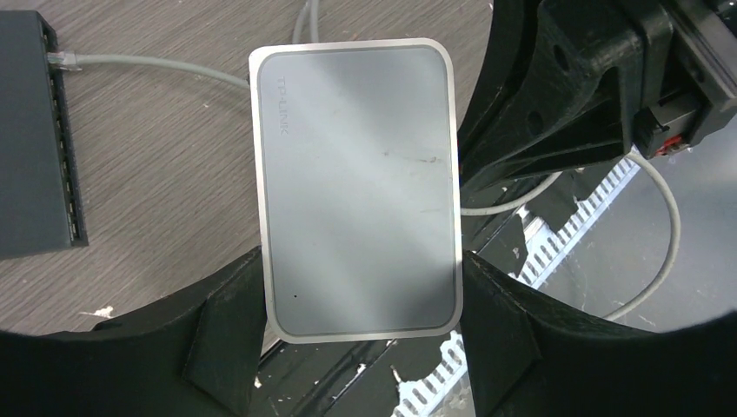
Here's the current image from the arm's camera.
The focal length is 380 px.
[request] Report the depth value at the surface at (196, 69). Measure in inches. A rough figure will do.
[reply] It's about 11 in away.
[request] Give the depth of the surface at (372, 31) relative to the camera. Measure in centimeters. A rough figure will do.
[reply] About 33 cm from the camera.
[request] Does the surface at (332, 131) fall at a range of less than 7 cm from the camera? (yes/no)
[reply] No.
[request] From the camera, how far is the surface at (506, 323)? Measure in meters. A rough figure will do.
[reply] About 0.09 m from the camera.
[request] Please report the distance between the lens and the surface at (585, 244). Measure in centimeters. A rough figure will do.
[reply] Roughly 37 cm.
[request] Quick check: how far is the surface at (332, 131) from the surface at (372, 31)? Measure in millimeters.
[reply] Just about 244 mm.
